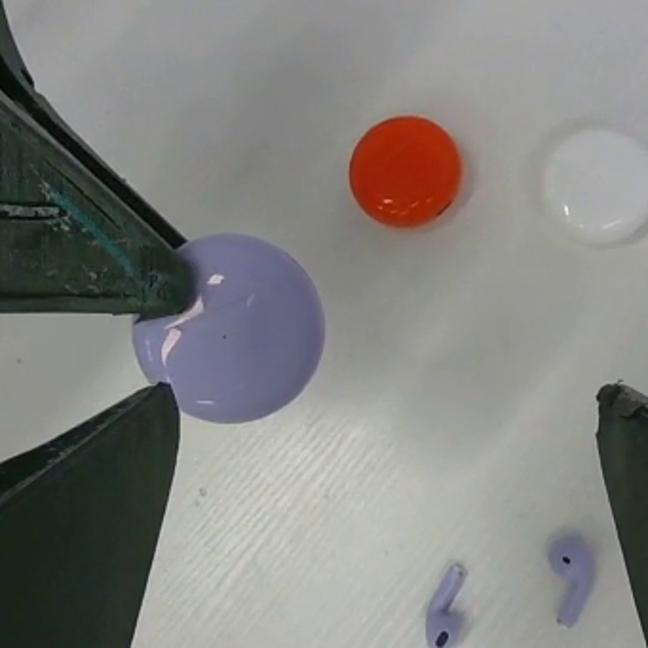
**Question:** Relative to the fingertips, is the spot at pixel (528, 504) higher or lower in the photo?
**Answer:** lower

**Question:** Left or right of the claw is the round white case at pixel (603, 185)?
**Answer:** right

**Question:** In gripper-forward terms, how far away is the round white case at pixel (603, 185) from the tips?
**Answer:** 5.7in

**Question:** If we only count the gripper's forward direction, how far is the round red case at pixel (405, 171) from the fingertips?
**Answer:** 6.5in

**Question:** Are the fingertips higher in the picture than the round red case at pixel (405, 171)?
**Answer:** no

